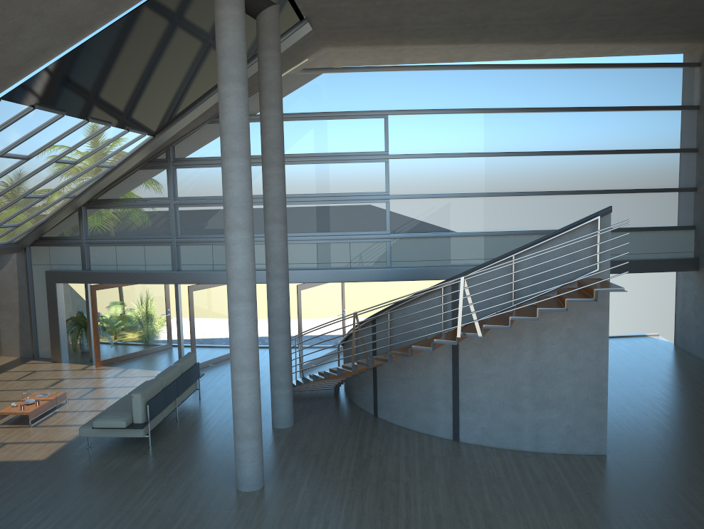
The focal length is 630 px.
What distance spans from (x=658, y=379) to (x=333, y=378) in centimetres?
693

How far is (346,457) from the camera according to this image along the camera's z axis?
9.43 meters

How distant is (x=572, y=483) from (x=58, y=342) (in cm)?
1243

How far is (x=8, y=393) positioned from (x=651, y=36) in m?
15.5

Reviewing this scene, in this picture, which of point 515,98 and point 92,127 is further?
point 515,98

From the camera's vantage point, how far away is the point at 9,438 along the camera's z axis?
34.6 ft

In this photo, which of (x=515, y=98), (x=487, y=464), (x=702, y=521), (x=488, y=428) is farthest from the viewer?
(x=515, y=98)

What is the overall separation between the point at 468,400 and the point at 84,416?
6.95 m

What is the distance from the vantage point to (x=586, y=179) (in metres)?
14.5

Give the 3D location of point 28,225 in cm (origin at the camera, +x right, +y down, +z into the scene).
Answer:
(-734, -88, 1430)

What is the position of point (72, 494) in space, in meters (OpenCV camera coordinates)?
(-3.73, 3.07, 8.43)

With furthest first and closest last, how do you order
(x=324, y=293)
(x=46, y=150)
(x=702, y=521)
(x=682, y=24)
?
1. (x=324, y=293)
2. (x=682, y=24)
3. (x=46, y=150)
4. (x=702, y=521)

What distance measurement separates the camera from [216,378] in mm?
13807

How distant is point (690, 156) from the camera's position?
14653 millimetres

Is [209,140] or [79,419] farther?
[209,140]

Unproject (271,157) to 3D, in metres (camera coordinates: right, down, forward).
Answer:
(-1.30, -1.73, 10.23)

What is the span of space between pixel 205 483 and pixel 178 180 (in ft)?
26.2

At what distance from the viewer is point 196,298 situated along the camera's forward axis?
14500 millimetres

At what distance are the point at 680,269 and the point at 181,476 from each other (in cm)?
1185

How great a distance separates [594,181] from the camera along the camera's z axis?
1451cm

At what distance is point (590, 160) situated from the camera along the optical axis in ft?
47.4

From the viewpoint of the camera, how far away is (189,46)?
9777 mm

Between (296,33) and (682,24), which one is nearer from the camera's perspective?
(296,33)
